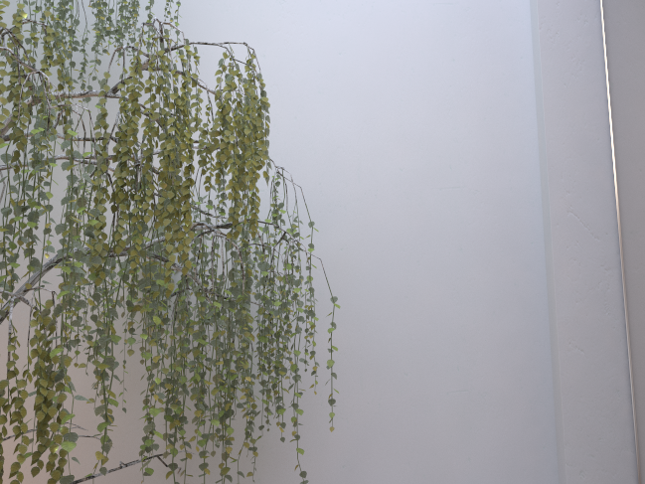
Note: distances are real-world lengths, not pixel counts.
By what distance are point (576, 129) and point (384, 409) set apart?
55.3 inches

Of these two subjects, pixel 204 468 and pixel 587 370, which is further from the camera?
pixel 587 370

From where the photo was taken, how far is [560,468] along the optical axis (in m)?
3.26

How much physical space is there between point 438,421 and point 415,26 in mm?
1756

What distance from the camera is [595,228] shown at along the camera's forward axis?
337 centimetres

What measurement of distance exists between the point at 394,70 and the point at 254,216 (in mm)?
1251

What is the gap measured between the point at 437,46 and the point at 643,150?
122cm

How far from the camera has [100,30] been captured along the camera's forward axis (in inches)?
137

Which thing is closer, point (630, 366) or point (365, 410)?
point (630, 366)

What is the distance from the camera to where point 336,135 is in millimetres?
3772

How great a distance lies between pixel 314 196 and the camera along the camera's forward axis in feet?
12.2

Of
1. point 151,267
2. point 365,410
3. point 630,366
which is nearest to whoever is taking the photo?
point 151,267

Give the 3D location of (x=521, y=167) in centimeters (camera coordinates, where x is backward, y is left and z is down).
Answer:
(-366, -83, -34)

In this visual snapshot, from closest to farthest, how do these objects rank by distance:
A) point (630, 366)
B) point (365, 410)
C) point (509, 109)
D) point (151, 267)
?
1. point (151, 267)
2. point (630, 366)
3. point (365, 410)
4. point (509, 109)

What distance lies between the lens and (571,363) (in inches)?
127

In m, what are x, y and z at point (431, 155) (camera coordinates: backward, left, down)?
(-3.71, -0.44, -0.38)

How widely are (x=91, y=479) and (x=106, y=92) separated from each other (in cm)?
150

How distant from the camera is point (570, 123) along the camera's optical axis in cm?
350

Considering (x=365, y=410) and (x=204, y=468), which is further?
(x=365, y=410)

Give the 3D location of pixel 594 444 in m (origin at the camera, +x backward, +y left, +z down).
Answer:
(-3.14, -1.03, 0.80)

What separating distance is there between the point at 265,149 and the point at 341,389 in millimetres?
1259

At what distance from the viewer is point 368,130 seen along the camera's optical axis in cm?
377

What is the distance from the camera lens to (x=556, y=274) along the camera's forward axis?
3333 mm
